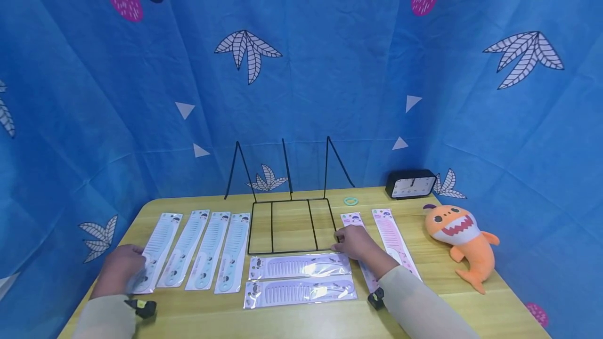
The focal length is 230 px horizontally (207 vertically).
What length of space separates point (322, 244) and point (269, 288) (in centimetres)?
18.6

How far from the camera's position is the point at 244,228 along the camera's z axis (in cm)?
69.2

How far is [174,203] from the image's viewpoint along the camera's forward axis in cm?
78.9

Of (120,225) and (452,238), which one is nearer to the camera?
(452,238)

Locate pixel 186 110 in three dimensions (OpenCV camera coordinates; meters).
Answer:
(-0.308, -0.178, 0.623)

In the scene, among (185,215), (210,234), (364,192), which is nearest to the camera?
(210,234)

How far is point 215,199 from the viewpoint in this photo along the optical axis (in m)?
0.808

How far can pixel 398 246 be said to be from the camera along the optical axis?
0.636 meters

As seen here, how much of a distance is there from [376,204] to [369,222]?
3.52 inches

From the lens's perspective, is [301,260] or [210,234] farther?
[210,234]

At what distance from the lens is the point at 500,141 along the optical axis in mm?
581

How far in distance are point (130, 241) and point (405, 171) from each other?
880 millimetres

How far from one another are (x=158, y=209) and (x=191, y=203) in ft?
0.333

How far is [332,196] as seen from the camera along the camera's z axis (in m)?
0.805

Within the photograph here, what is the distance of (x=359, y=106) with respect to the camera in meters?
0.642

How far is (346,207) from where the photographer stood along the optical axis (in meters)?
0.761

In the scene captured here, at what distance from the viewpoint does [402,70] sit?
578 mm

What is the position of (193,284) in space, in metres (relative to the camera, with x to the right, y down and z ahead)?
(-0.259, 0.312, 0.558)

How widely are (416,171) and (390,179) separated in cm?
9.3

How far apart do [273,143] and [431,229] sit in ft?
1.739

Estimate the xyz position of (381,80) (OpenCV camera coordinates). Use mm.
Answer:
(211, -255, 593)

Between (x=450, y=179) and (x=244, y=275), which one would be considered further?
(x=450, y=179)

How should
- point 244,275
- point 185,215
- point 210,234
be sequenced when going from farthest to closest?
point 185,215, point 210,234, point 244,275
